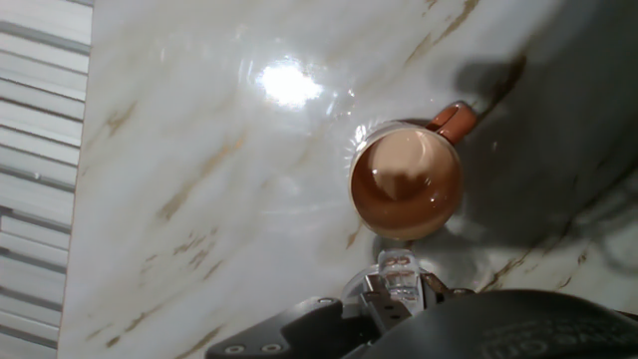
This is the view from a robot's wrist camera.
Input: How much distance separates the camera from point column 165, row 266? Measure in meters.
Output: 0.462 m
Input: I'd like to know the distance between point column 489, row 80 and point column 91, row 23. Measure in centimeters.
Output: 37.1 cm
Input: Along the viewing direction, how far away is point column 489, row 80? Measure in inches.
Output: 16.0 in
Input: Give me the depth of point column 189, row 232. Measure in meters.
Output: 0.453 m
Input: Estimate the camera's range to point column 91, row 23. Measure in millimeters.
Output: 422 mm
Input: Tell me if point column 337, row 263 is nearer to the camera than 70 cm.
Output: yes
